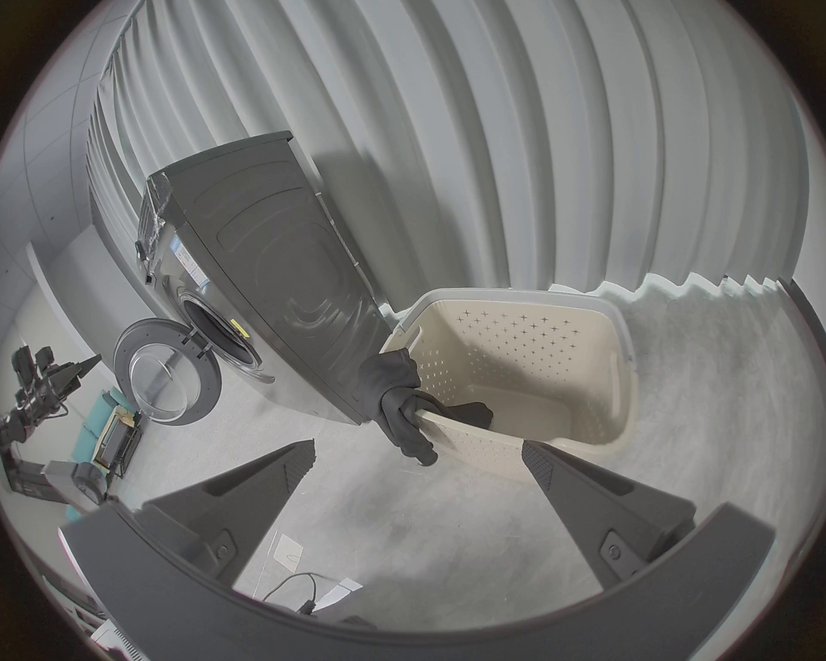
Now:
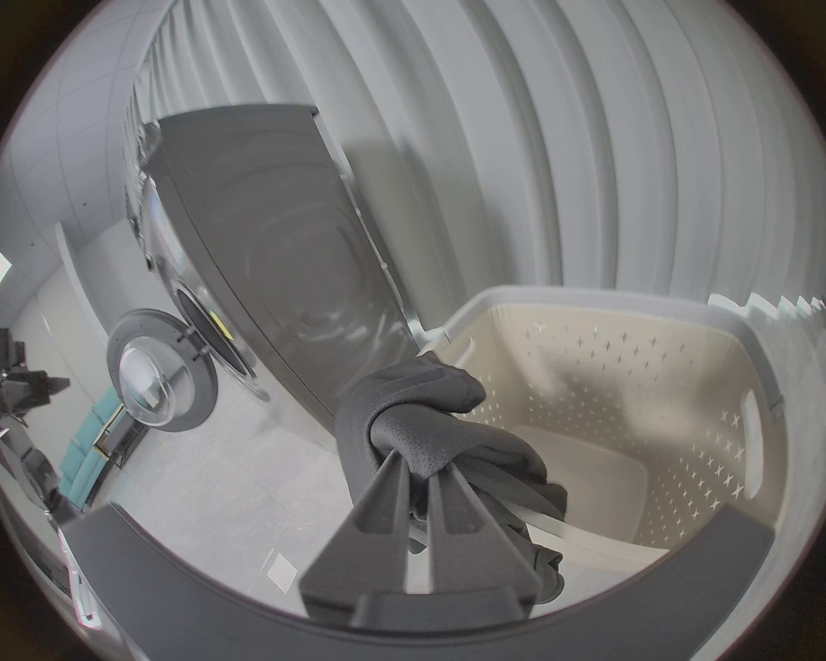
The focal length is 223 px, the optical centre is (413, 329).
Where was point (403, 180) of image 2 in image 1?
[368, 186]
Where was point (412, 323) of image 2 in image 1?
[382, 306]
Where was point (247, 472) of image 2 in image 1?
[254, 449]
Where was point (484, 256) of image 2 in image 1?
[439, 248]
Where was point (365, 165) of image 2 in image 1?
[333, 174]
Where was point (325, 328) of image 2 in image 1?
[316, 321]
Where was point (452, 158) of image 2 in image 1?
[409, 167]
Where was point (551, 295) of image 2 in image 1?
[473, 293]
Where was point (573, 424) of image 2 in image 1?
[506, 380]
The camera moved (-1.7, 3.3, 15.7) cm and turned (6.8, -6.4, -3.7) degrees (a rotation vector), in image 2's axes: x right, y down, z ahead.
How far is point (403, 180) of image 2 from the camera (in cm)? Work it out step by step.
Same point in image 1: (368, 186)
Lens distortion: too large to triangulate
Estimated depth ≈ 62.5 cm
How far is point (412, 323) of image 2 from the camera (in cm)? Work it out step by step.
Same point in image 1: (382, 306)
Lens distortion: small
Corrected for the turn = (382, 306) rotated by (-6.8, 6.4, 3.7) degrees = (408, 332)
Disparity in y = 332 − 323 = 9 px, too small to triangulate
Estimated depth ≈ 84.7 cm
